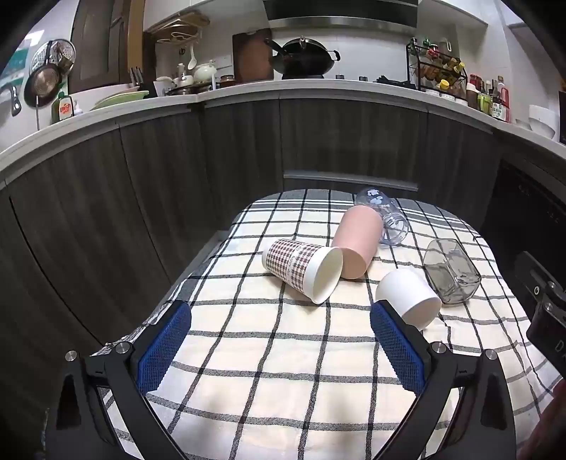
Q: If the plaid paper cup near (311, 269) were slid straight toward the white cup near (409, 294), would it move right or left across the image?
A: Right.
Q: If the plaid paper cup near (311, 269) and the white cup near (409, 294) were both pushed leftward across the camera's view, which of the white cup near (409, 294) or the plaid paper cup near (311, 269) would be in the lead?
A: The plaid paper cup.
